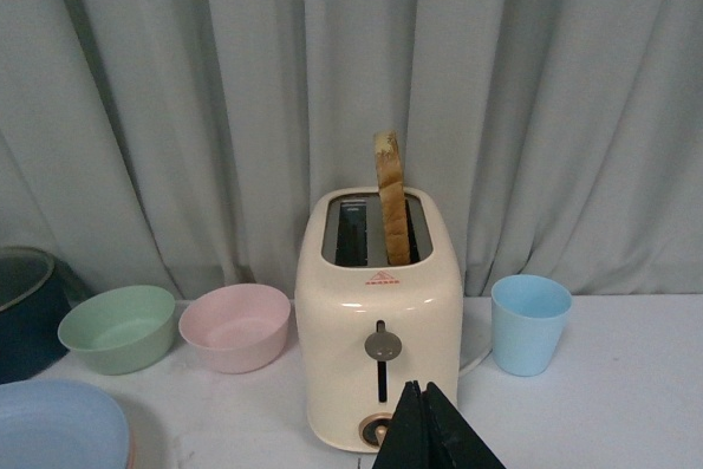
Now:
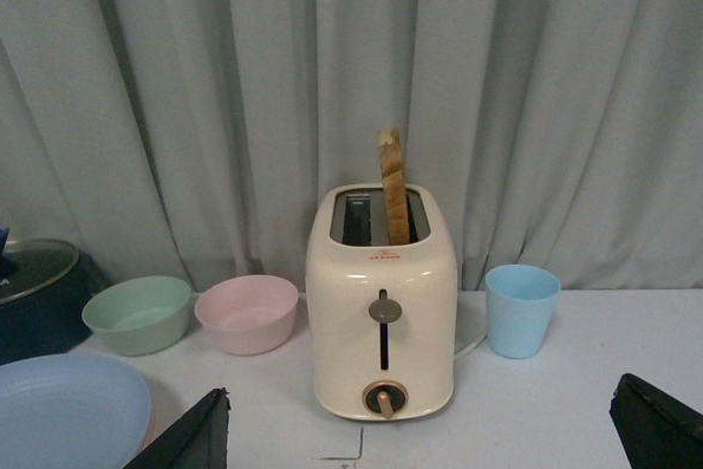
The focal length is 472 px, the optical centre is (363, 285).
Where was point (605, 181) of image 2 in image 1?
[621, 183]
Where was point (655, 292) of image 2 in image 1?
[669, 297]
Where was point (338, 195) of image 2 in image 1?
[331, 201]
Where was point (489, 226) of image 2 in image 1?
[495, 231]
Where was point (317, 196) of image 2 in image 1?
[308, 201]
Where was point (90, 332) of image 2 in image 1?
[67, 350]
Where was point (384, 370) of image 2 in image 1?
[382, 402]
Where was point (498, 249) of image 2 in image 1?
[504, 254]
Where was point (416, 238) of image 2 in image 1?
[417, 254]
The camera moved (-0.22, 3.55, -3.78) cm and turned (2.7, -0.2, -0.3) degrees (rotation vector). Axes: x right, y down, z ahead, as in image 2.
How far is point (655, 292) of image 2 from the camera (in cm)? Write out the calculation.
Match in image 1: (669, 297)
Lens distortion: small
With the camera's turn undone = (669, 297) rotated by (-2.7, 0.2, 0.3) degrees = (672, 321)
Parallax in y = 321 - 292 = 29 px
Pixels from centre = 321 - 285 = 36 px
Depth = (focal length × move down - pixels from centre × move ahead) / parallax = (472 × 3.55 - 36 × (-3.78)) / 29 = (1675.6 - (-136.08)) / 29 = 1811.68 / 29 = 62.5 cm
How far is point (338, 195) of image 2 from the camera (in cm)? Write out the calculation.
Match in image 1: (331, 201)
Lens distortion: small
With the camera's turn undone = (331, 201) rotated by (-2.7, 0.2, 0.3) degrees = (333, 224)
Parallax in y = 224 - 195 = 29 px
Pixels from centre = 224 - 285 = -61 px
Depth = (focal length × move down - pixels from centre × move ahead) / parallax = (472 × 3.55 - (-61) × (-3.78)) / 29 = (1675.6 - 230.58) / 29 = 1445.02 / 29 = 49.8 cm
